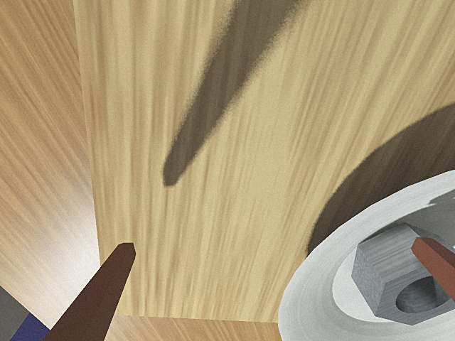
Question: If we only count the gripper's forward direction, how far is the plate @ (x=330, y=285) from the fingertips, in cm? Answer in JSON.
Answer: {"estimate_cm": 1.5}

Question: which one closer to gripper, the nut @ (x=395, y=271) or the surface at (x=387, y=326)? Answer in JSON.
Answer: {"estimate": "nut @ (x=395, y=271)"}

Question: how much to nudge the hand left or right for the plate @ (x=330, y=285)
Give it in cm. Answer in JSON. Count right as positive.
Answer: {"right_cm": 3.7}

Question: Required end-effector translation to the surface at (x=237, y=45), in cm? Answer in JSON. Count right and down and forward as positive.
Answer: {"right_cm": -1.5, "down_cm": -6.8, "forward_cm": 1.9}

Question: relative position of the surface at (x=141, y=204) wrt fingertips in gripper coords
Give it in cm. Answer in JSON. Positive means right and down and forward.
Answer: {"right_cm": -5.5, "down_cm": -0.7, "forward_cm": 1.7}

